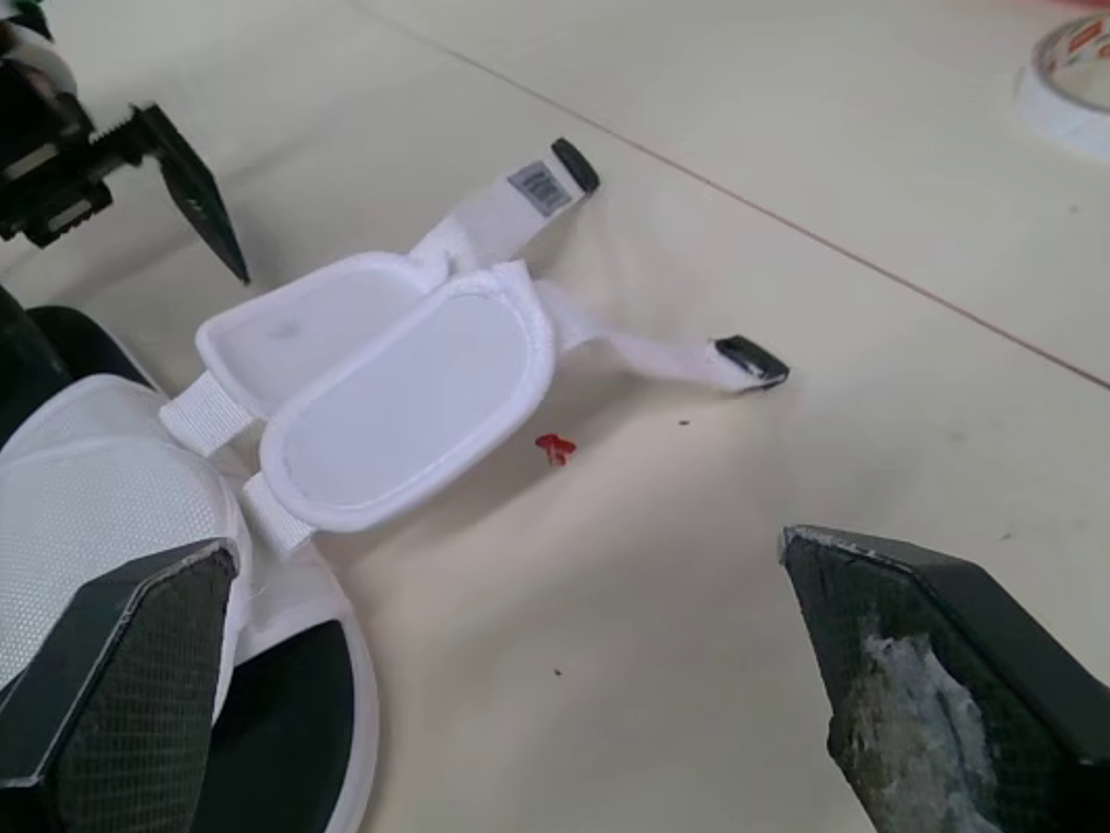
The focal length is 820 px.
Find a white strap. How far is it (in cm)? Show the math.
Pixel: (200, 417)
Endpoints: (185, 391), (227, 443)
Apparent size = sqrt((227 - 185)**2 + (443 - 391)**2) = 67 px
Real size ~ 1.8 cm
Depth = focal length * real size / apparent size = 820 * 1.8 / 67 = 22.0 cm
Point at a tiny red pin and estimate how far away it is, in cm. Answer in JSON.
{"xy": [557, 448], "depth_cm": 24.9}
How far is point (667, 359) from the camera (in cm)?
24.2
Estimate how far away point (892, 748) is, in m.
0.078
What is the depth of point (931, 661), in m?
0.071
